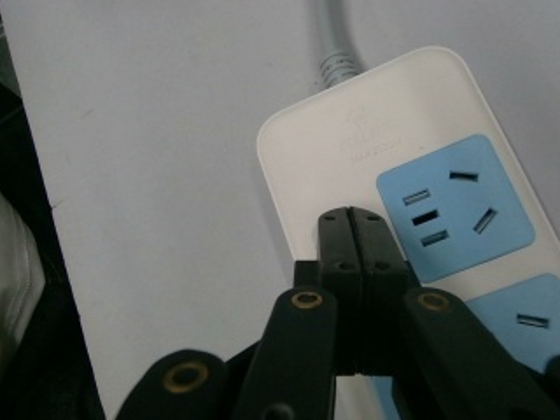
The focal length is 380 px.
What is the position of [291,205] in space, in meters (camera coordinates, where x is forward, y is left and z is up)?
(0.118, -0.004, 0.001)

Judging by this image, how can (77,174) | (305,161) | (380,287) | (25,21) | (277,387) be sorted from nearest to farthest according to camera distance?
(277,387) → (380,287) → (305,161) → (77,174) → (25,21)

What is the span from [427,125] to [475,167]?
0.018 metres

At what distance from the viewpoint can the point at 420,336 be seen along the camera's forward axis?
59mm

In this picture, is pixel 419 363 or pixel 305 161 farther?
pixel 305 161

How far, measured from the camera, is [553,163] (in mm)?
123

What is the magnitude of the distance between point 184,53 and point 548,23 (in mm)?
148

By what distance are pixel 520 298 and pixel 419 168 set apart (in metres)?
0.044

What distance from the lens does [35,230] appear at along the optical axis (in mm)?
311

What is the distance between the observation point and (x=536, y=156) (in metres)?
0.125

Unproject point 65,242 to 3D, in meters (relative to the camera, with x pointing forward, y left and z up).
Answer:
(0.177, 0.095, -0.014)

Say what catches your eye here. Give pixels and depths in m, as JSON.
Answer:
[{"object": "strip", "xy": [333, 149], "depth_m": 0.117}, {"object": "blue socket", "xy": [455, 207], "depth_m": 0.103}]

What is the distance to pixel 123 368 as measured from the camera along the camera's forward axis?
15.8 cm

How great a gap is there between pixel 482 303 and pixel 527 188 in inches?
1.34

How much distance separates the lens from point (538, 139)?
0.126 metres

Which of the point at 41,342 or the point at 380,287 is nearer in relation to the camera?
the point at 380,287

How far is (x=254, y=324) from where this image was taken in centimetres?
14.5

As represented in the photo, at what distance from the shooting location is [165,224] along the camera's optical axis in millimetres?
164
